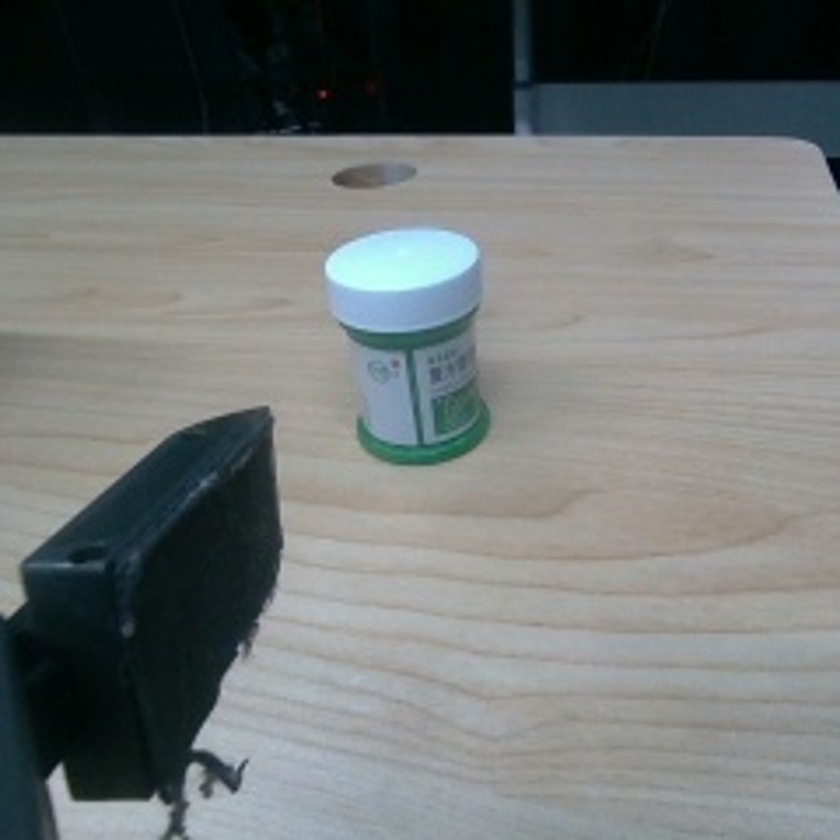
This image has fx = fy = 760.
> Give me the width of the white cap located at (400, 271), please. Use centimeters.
Maybe 3.9 cm.
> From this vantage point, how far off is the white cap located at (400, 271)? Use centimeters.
19.1 cm.
